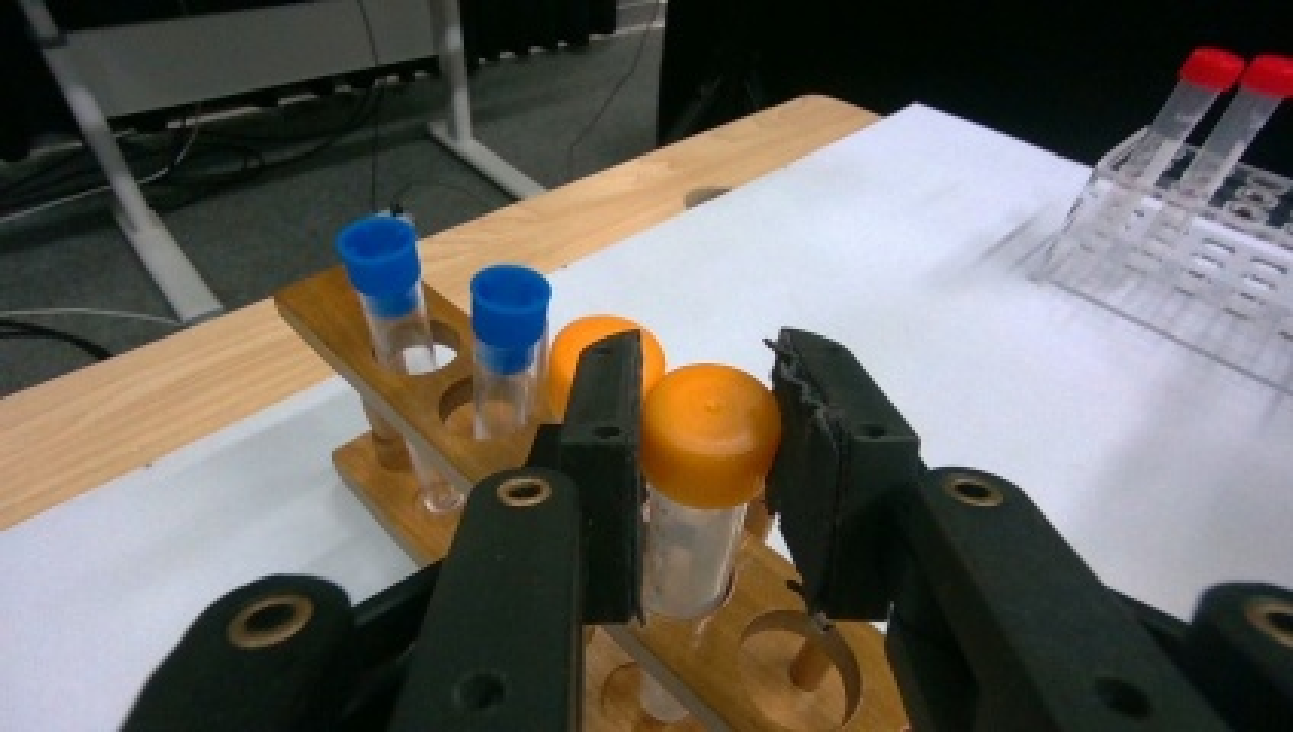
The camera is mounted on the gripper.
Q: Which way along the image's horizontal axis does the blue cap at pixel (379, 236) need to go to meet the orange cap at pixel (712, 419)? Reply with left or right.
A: right
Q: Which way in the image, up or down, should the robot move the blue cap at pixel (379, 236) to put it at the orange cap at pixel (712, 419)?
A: down
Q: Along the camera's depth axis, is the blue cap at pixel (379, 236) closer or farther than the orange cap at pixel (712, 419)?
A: farther
